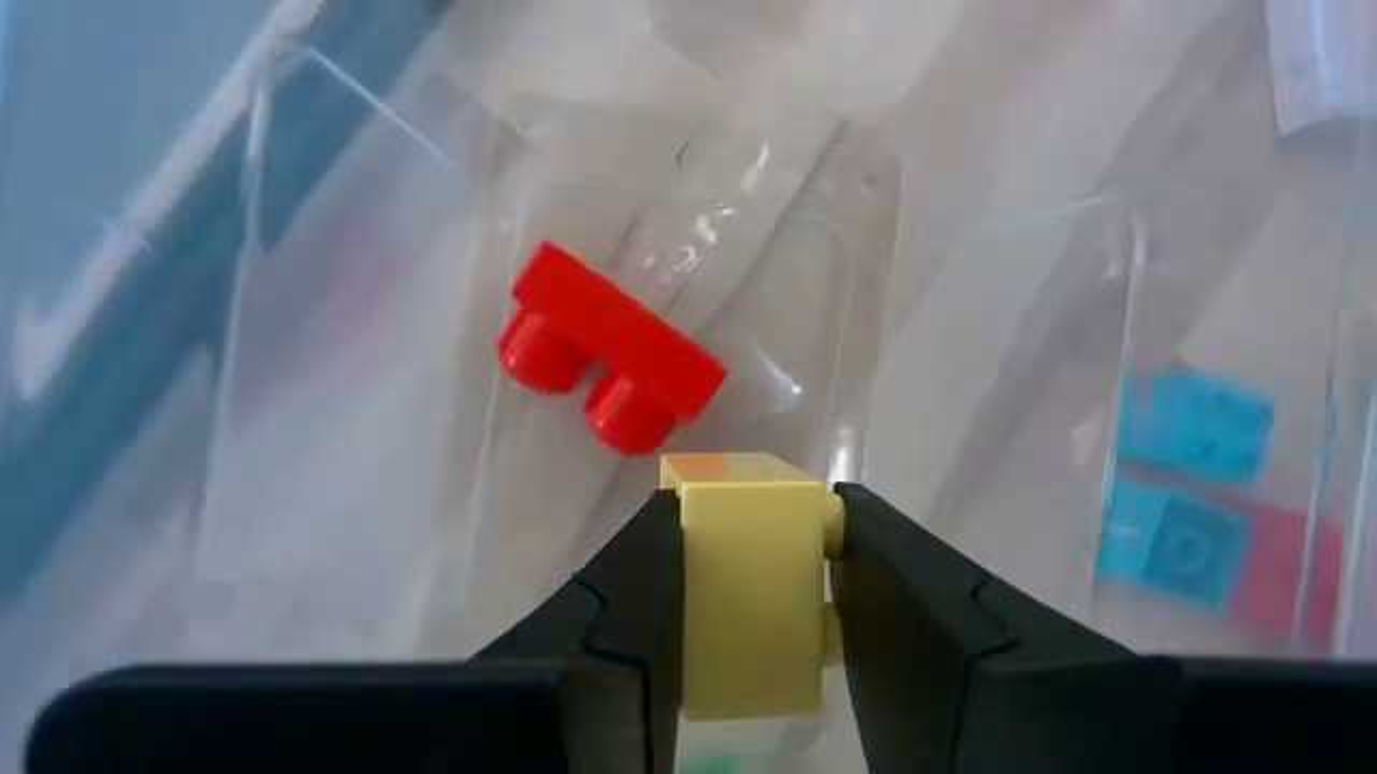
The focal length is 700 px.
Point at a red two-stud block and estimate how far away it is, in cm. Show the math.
Location: (581, 323)
Endpoints: (512, 294), (689, 420)
Span in pixels = √((689 − 512)² + (420 − 294)²) = 217 px
Physical span ≈ 6.1 cm
Distance = focal length × physical span / span in pixels = 700 × 6.1 / 217 = 19.7 cm
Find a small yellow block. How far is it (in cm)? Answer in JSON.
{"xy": [758, 512], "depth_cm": 9.0}
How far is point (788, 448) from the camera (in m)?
0.23
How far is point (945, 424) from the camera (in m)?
0.24
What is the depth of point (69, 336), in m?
0.21
